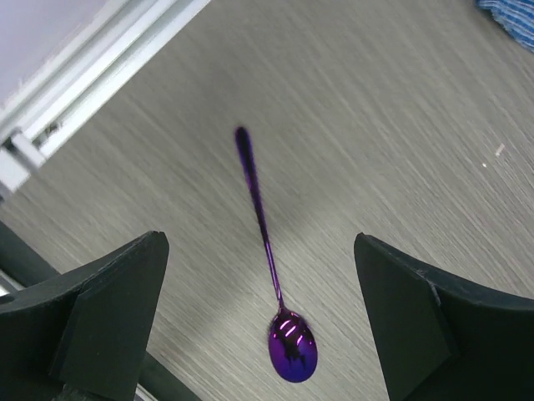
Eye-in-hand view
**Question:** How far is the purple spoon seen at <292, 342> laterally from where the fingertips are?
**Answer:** I'd say 0.023 m to the right.

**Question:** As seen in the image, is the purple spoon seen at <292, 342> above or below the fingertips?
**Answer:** The purple spoon seen at <292, 342> appears below the fingertips in the image.

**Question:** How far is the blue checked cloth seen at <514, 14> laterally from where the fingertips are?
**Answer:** I'd say 0.194 m to the right.

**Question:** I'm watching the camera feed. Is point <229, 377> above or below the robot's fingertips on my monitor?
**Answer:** In the picture, point <229, 377> is below the robot's fingertips.

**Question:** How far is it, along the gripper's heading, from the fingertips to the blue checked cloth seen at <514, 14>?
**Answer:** 0.187 m ahead.

